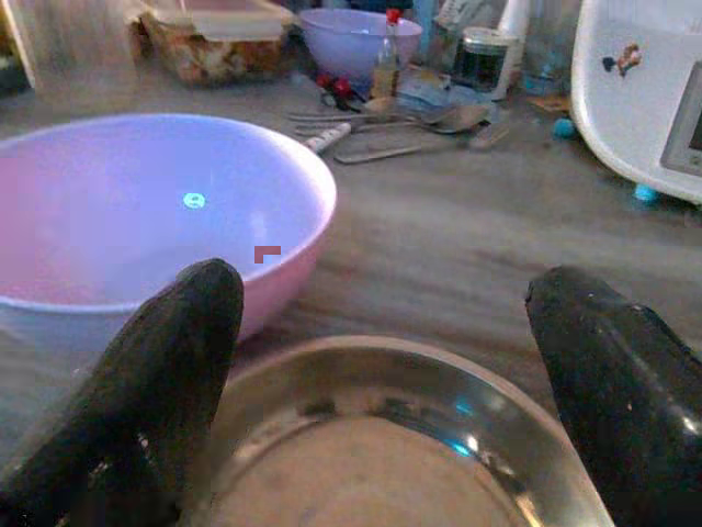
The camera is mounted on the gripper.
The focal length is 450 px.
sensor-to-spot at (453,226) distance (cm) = 29.3
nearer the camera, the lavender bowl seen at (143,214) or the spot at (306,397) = spot at (306,397)
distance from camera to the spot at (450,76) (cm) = 53.7
